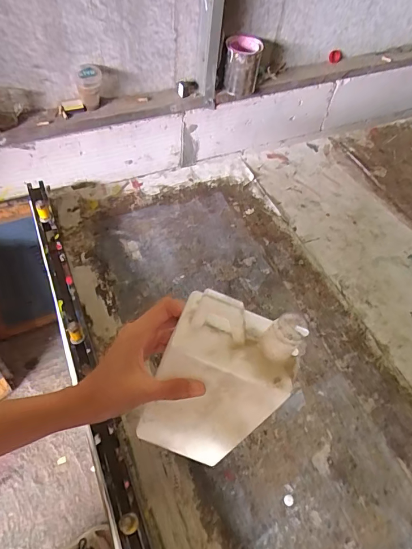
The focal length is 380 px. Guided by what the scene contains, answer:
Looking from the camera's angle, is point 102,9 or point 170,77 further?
point 170,77

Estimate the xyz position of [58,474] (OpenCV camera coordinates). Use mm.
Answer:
(-429, 582, 1100)

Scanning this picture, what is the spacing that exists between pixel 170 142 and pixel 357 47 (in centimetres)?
83.6

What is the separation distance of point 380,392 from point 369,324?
0.103m

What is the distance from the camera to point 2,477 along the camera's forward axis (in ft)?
3.536

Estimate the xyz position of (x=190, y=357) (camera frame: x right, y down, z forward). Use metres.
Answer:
(-0.011, 0.059, 0.268)

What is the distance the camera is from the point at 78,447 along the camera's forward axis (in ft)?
3.747

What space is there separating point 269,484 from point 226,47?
115.6 cm

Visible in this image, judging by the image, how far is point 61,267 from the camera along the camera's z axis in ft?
1.718

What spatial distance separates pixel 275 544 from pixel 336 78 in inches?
56.83

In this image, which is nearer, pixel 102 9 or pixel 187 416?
pixel 187 416

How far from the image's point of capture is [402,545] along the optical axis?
0.401 metres

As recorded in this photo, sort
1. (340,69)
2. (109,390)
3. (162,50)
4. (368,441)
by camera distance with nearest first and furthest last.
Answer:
(109,390)
(368,441)
(162,50)
(340,69)

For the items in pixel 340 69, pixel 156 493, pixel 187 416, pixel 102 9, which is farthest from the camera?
pixel 340 69

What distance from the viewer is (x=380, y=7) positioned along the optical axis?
134.0 centimetres

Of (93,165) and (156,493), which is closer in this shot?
(156,493)

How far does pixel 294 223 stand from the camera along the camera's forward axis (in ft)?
2.179

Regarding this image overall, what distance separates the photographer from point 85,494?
1067 mm

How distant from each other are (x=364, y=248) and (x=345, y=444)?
0.328 m

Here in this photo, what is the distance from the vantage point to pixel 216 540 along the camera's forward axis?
1.284 feet

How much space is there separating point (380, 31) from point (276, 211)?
1.214 m

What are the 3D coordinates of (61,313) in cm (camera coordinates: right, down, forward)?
(-18.6, 5.1, 48.6)

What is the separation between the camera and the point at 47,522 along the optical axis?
101.8 cm
